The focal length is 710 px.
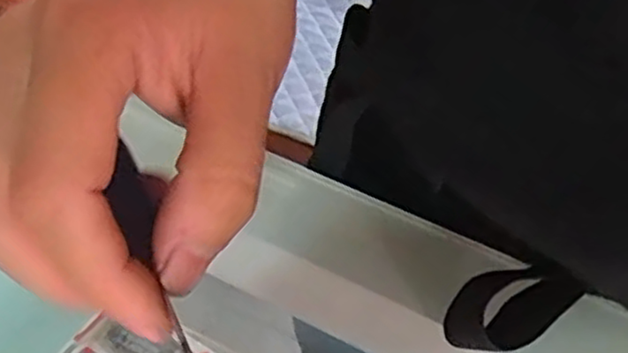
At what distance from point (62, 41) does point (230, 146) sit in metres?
0.042

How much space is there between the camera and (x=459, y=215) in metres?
0.348

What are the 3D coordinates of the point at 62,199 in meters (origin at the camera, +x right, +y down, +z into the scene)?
(-0.048, 0.004, 0.131)

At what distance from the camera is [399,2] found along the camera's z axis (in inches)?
14.44

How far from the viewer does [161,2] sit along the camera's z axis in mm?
152

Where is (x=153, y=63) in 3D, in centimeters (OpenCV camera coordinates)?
(-3.5, -2.4, 15.1)

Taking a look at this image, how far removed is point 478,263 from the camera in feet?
1.123

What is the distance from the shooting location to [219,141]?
0.155 metres

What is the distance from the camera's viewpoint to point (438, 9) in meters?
0.369

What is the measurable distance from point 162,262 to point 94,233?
0.022m

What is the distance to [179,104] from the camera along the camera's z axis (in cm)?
16.3

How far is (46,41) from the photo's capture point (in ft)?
0.453

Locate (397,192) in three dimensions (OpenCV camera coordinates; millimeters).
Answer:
(40, 8, 356)

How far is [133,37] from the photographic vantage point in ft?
0.472

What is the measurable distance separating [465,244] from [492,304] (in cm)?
4.2
